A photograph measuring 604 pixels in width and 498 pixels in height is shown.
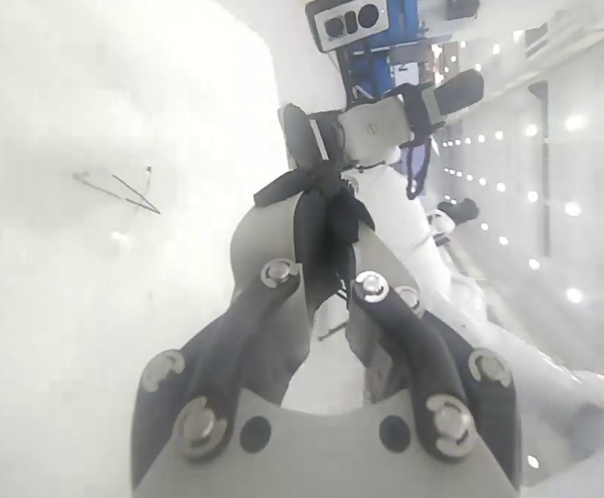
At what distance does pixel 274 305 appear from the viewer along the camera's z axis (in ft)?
0.289

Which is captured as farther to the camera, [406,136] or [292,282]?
[406,136]

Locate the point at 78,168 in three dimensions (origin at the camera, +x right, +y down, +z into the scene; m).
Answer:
(-0.190, -0.072, 0.293)

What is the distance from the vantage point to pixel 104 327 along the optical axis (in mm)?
321

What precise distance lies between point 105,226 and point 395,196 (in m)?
0.290

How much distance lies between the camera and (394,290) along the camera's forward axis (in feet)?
0.297

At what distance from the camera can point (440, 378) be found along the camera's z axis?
0.069 m

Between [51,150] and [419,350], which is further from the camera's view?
[51,150]

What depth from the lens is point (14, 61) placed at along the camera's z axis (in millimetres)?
244

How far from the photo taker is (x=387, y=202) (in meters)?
0.354

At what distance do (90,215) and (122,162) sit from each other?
0.064 m

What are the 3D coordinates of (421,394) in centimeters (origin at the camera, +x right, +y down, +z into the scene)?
(2.5, 2.9, 6.8)

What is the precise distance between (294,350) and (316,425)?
1.37 inches

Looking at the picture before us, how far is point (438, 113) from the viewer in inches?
8.88

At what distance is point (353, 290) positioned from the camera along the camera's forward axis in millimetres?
92

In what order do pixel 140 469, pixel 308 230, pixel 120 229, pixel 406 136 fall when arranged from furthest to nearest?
pixel 120 229
pixel 406 136
pixel 308 230
pixel 140 469

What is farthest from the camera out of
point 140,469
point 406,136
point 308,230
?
point 406,136

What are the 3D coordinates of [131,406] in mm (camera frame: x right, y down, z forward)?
(-158, 144, 352)

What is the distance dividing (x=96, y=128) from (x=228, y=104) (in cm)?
26.8

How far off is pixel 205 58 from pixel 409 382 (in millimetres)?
539

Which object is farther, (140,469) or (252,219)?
(252,219)

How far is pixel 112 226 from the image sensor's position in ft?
1.069

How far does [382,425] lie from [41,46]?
35.5 centimetres
